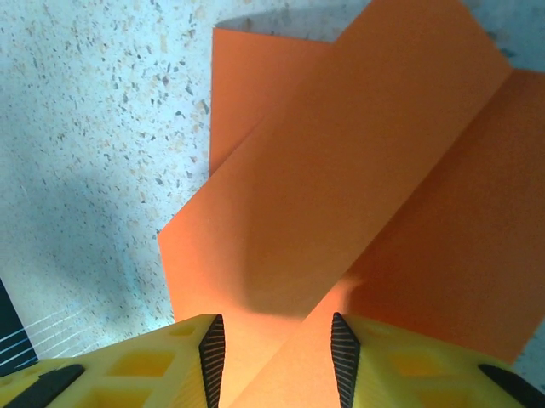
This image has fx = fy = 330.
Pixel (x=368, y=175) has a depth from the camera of 0.065 m.
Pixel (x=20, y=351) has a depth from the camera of 0.548 m.
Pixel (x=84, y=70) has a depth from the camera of 0.144 m.
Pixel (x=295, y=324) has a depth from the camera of 0.093 m.
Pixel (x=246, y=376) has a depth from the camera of 0.123 m.
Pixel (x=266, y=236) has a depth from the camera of 0.086 m.
